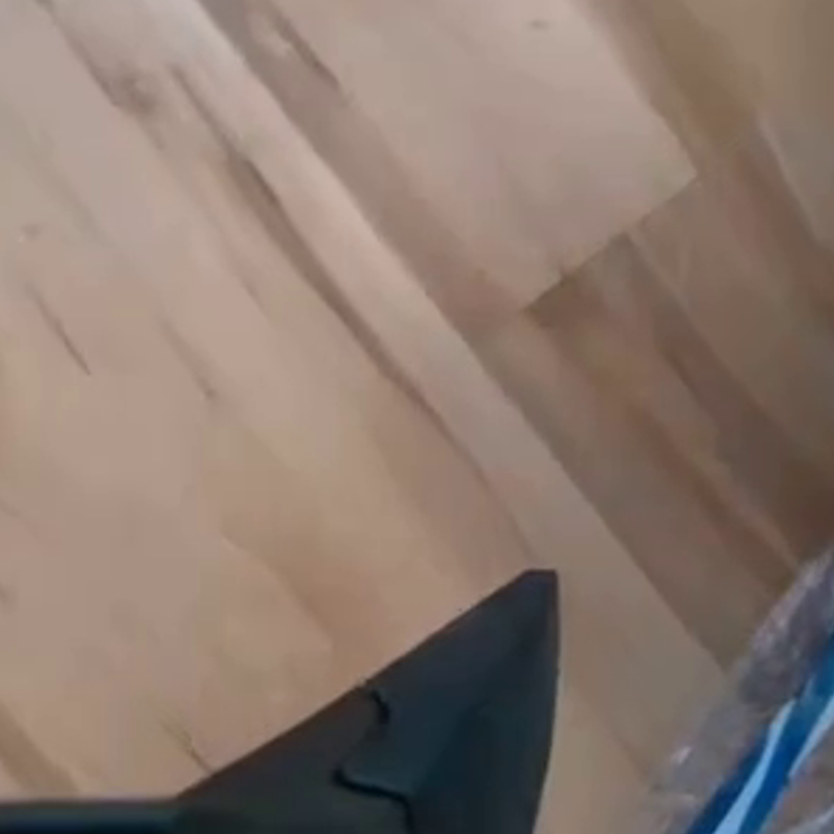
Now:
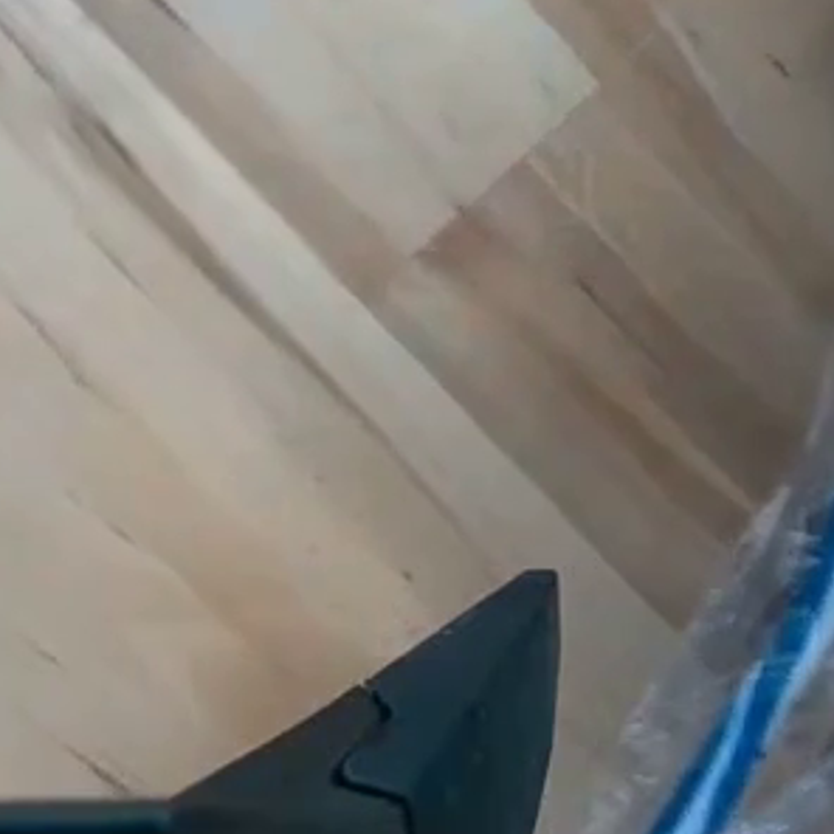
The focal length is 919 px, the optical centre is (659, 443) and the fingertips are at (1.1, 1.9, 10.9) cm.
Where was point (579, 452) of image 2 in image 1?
[650, 500]
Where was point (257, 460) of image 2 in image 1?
[360, 478]
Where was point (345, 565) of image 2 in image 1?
[431, 583]
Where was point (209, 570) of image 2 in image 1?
[309, 577]
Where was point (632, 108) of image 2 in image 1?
[726, 199]
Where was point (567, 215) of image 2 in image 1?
[659, 288]
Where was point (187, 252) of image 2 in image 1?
[316, 286]
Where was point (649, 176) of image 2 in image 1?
[736, 261]
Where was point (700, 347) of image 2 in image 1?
[767, 419]
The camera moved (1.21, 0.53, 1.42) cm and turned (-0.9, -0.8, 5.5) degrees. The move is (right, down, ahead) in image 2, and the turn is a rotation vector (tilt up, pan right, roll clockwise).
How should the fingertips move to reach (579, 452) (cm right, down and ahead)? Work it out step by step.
Match in image 1: (650, 500)
Lens distortion: small
With the camera's turn undone = (650, 500) rotated by (0.9, 0.8, -5.5) degrees = (668, 486)
Disparity in x = 668 − 579 = 89 px
Pixels from centre = 668 − 659 = 9 px
Depth = (focal length × move right − pixels from centre × move ahead) ÷ disparity = (919 × 1.21 − 9 × 1.42) ÷ 89 = (1111.99 − 12.78) ÷ 89 = 1099.21 ÷ 89 = 12.4 cm
Right of the camera = (x − centre x) × depth ÷ focal length = (579 − 659) × 12.4 ÷ 919 = -1.1 cm
Down from the camera = (y − centre y) × depth ÷ focal length = (452 − 443) × 12.4 ÷ 919 = 0.1 cm
From the fingertips = (right, down, depth) − fingertips = (-1.1, 0.1, 12.4) − (1.1, 1.9, 10.9) = (-2.2, -1.8, 1.5) cm
Is that point where the fingertips would close? no
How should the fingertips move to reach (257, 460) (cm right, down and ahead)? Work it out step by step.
Match in image 1: (360, 478)
Lens distortion: small
With the camera's turn undone = (360, 478) rotated by (0.9, 0.8, -5.5) degrees = (378, 491)
Disparity in x = 378 − 257 = 121 px
Pixels from centre = 378 − 659 = -281 px
Depth = (focal length × move right − pixels from centre × move ahead) ÷ disparity = (919 × 1.21 − (-281) × 1.42) ÷ 121 = (1111.99 − (-399.02)) ÷ 121 = 1511.01 ÷ 121 = 12.5 cm
Right of the camera = (x − centre x) × depth ÷ focal length = (257 − 659) × 12.5 ÷ 919 = -5.5 cm
Down from the camera = (y − centre y) × depth ÷ focal length = (460 − 443) × 12.5 ÷ 919 = 0.2 cm
From the fingertips = (right, down, depth) − fingertips = (-5.5, 0.2, 12.5) − (1.1, 1.9, 10.9) = (-6.6, -1.7, 1.6) cm
Is that point where the fingertips would close? no
